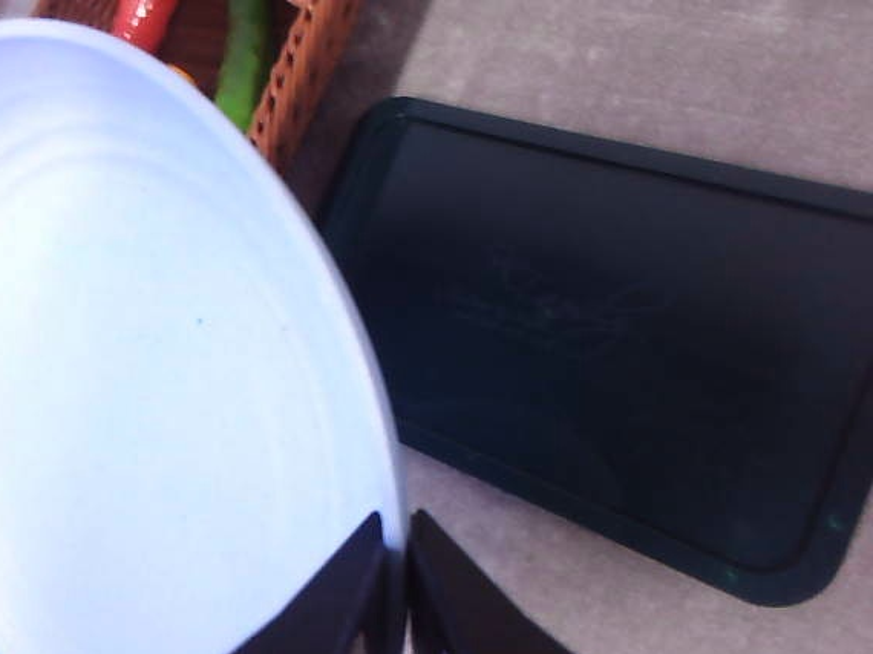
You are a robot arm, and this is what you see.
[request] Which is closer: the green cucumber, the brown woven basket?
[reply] The brown woven basket
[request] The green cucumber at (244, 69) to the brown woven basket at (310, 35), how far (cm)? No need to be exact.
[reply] ~7 centimetres
